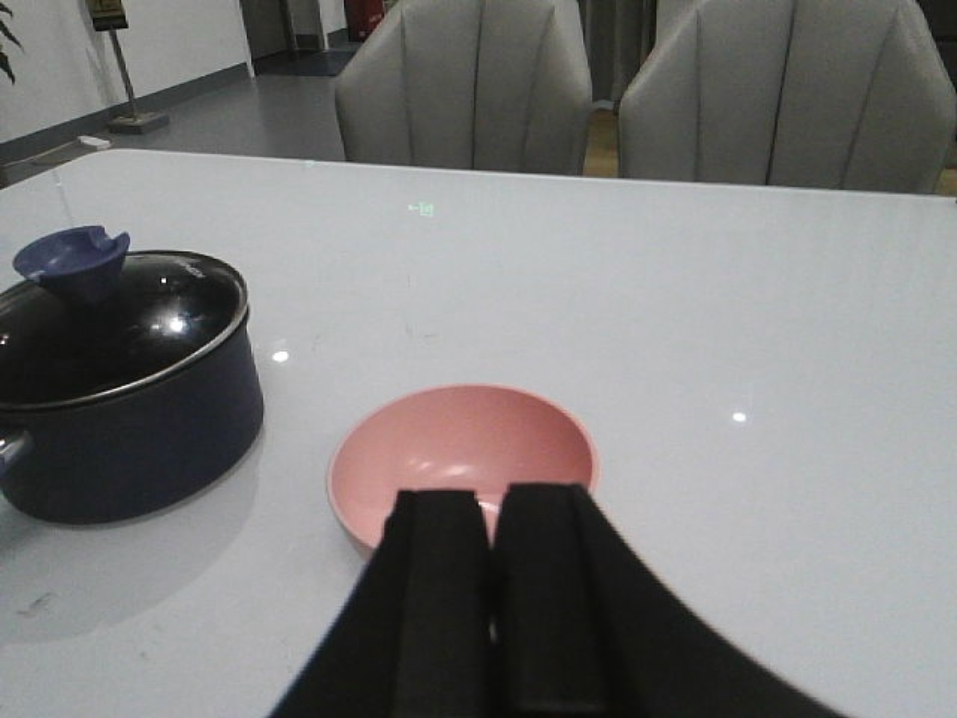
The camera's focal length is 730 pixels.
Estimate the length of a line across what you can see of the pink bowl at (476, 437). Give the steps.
Physical size ≈ 13.5 cm
Edge pixels: (329, 476), (592, 446)
Size in the image = √((592 − 329)² + (476 − 446)²) = 265 px
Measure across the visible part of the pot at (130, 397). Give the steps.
Physical size ≈ 16.8 cm
Edge pixels: (131, 253), (131, 516)
Size in the image = 516 − 253 = 263 px
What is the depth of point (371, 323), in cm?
61.4
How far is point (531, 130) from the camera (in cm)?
130.1
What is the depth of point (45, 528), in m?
0.424
